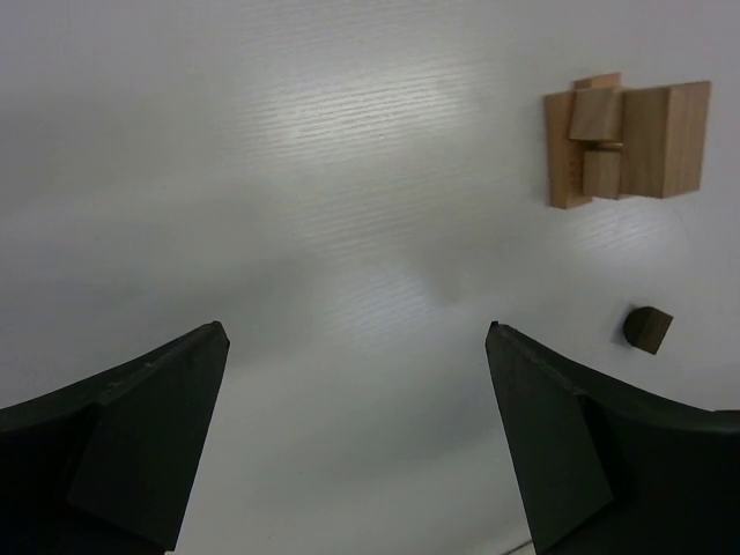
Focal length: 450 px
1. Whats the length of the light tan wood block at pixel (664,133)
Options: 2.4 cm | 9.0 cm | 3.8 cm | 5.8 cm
5.8 cm
